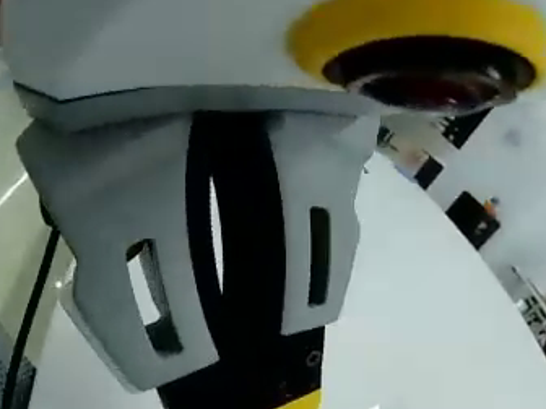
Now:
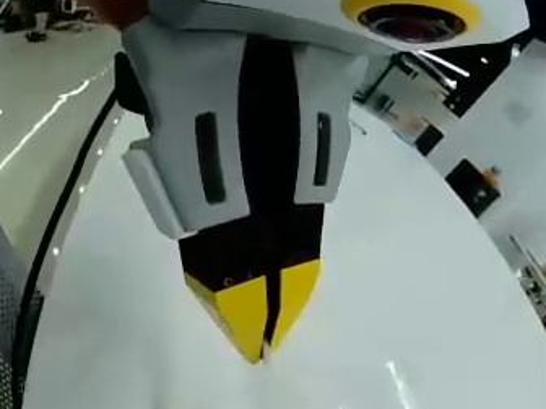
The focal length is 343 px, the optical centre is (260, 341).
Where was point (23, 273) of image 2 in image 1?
[10, 345]
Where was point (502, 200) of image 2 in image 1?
[503, 230]
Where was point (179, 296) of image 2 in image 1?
hidden
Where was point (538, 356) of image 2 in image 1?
[541, 387]
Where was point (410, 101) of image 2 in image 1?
[409, 133]
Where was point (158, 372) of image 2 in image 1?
out of view
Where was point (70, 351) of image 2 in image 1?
out of view
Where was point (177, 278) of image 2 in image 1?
hidden
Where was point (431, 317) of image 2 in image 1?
[435, 368]
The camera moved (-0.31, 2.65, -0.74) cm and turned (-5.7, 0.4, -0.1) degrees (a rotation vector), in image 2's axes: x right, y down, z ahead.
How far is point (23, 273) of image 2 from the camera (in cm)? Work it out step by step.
Match in image 1: (10, 345)
Lens distortion: too large to triangulate
Depth by eye ≈ 17.0 cm
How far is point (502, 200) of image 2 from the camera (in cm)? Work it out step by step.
Match in image 1: (503, 230)
Lens distortion: too large to triangulate
Depth by eye ≈ 170.7 cm
